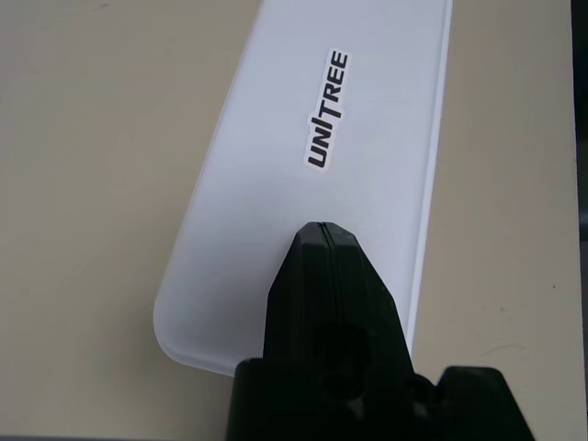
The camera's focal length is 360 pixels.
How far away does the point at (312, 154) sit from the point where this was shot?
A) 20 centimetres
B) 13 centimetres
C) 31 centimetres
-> B
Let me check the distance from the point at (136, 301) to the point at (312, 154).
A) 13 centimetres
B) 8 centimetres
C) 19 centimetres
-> B
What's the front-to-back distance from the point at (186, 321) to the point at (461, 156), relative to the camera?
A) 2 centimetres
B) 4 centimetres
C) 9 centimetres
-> B
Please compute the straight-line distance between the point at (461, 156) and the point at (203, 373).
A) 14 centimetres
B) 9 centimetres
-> A
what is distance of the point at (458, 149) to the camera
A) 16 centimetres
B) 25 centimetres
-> A
